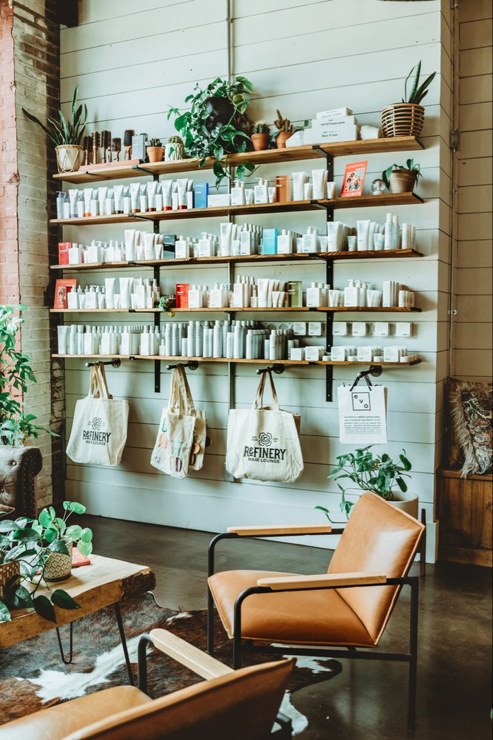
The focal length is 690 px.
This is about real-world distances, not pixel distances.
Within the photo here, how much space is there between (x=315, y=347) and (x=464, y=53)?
202 centimetres

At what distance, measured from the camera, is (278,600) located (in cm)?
262

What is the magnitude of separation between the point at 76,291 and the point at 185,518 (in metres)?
1.77

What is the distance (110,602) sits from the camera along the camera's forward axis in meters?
2.56

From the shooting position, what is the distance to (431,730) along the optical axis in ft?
7.95

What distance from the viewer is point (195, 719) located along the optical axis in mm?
1276

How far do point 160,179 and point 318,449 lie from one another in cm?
216

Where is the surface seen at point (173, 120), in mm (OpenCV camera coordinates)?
(-498, -1707, 4746)

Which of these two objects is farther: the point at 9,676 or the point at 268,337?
the point at 268,337

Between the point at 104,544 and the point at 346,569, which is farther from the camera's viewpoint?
the point at 104,544

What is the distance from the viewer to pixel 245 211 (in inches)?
175

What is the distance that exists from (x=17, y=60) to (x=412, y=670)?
4.51 meters

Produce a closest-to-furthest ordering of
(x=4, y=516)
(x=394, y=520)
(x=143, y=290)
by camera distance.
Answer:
(x=394, y=520) → (x=4, y=516) → (x=143, y=290)

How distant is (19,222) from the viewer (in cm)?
484

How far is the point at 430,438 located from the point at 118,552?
201cm

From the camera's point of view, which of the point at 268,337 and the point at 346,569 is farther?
the point at 268,337

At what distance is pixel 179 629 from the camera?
3180 mm

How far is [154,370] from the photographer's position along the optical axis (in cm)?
488

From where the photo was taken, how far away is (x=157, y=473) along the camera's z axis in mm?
4887

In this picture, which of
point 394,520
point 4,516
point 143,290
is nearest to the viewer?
point 394,520

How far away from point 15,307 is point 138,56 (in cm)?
194

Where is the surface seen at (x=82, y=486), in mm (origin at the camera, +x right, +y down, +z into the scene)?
(-1230, 872, 5184)

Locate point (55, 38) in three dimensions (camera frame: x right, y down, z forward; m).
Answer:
(-1.41, -2.45, 5.11)
